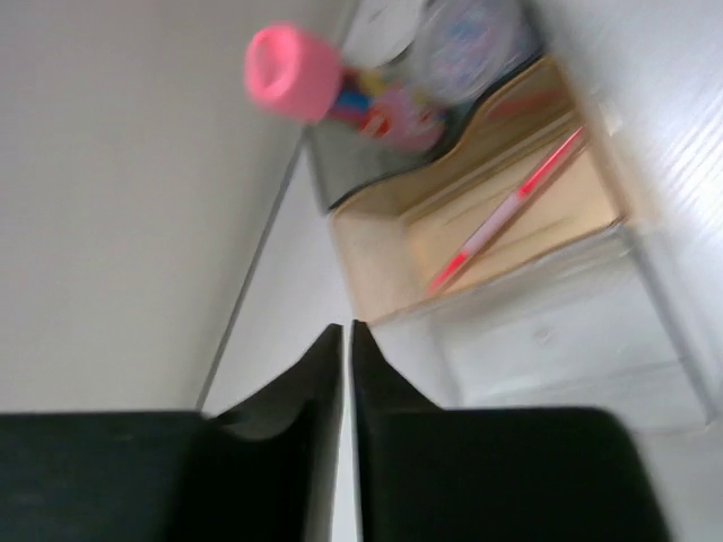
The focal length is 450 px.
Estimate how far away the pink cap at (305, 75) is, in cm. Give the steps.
Actual span ≈ 4.8 cm
Opposite edges: (246, 54), (339, 88)
Span in pixels = √((339 − 246)² + (88 − 54)²) = 99 px
Depth = focal length × actual span / span in pixels = 450 × 4.8 / 99 = 21.8 cm
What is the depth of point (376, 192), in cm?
27.6
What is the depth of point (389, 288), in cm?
29.7
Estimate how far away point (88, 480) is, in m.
0.030
